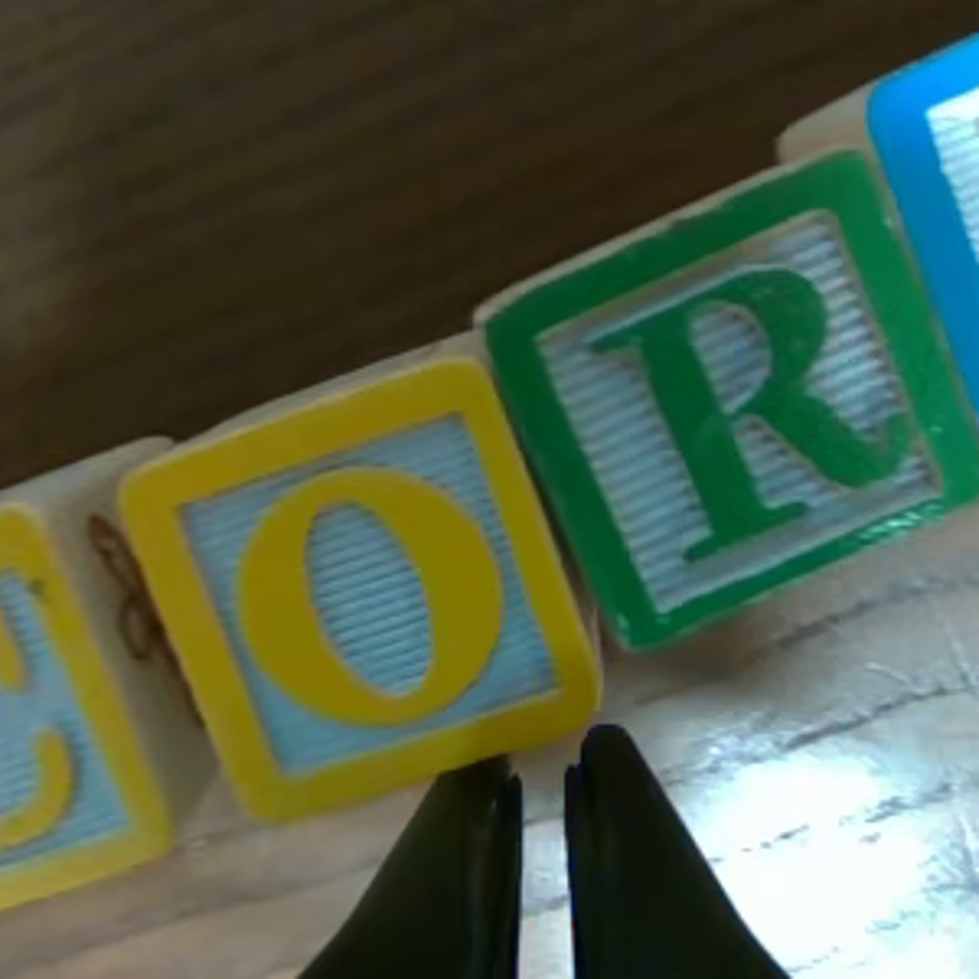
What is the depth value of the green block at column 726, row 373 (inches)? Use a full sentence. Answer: The range from the camera to the green block at column 726, row 373 is 3.0 in.
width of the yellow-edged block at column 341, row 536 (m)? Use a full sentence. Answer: The real width of the yellow-edged block at column 341, row 536 is roughly 0.029 m.
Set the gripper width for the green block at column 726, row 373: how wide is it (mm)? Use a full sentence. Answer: The green block at column 726, row 373 has a width of 30 mm.
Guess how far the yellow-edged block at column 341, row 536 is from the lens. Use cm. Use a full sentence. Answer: In camera coordinates, the yellow-edged block at column 341, row 536 has a depth of 7.7 cm.
